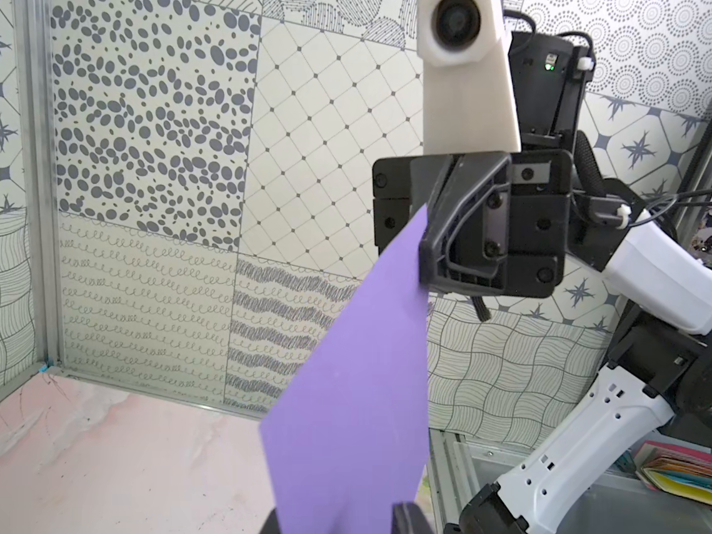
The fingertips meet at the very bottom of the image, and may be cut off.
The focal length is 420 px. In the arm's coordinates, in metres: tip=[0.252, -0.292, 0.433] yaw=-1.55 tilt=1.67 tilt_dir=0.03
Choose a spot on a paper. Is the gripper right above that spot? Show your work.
Paper: at (350, 433)
Spot straight below the gripper: (344, 528)
Error right in the picture ≈ -0.001 m
Error up in the picture ≈ 0.012 m
Picture right, in the arm's axes = (cos(yaw), sin(yaw)) = (cos(-1.55), sin(-1.55)) = (0.021, -1.000)
Picture up, in the arm's axes = (-sin(yaw), cos(yaw)) = (1.000, 0.021)
Move = error right · picture right + error up · picture up = -0.001 · (0.021, -1.000) + 0.012 · (1.000, 0.021) = (0.012, 0.001) m
New position = tip + move = (0.252, -0.292) + (0.012, 0.001) = (0.264, -0.291) m
Length of the move = √(0.012² + 0.001²) = 0.012 m
Lined up (within 0.02 m)? 0.012 < 0.02, so yes
